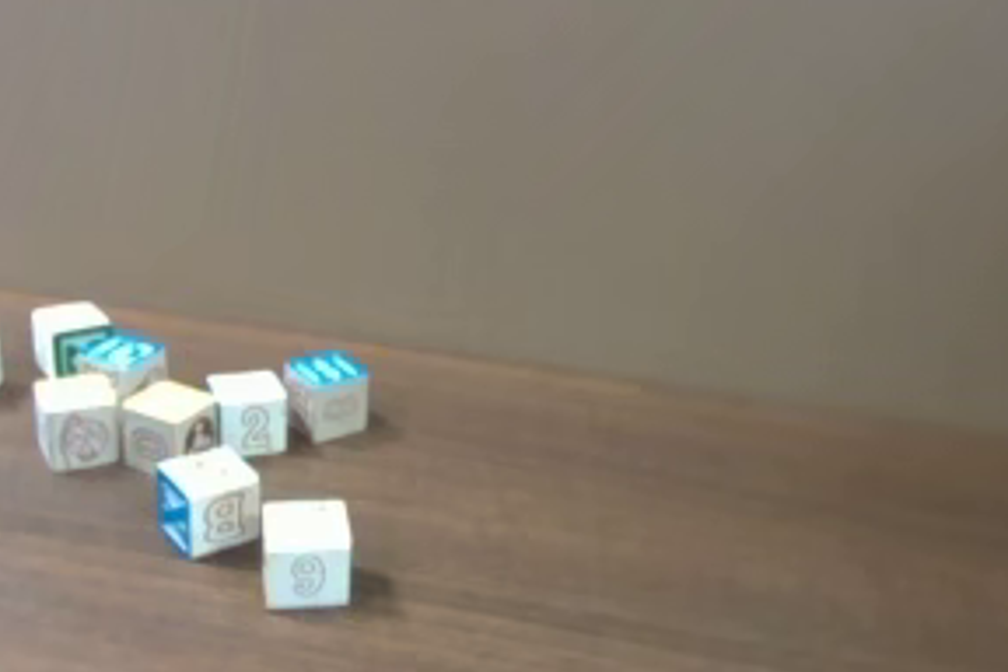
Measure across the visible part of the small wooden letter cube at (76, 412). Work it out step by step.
True size ≈ 3.8 cm
Endpoints: (73, 379), (82, 466)
Size in the image = √((82 − 73)² + (466 − 379)²) = 87 px
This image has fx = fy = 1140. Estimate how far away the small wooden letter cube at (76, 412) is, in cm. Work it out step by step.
Depth = focal length × true size ÷ size in the image = 1140 × 3.8 ÷ 87 = 49.8 cm
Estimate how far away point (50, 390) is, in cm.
49.0
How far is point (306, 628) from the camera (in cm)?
40.7
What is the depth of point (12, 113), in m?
0.620
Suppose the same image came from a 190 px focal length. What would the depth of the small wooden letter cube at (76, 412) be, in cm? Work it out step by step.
Depth = focal length × true size ÷ size in the image = 190 × 3.8 ÷ 87 = 8.3 cm
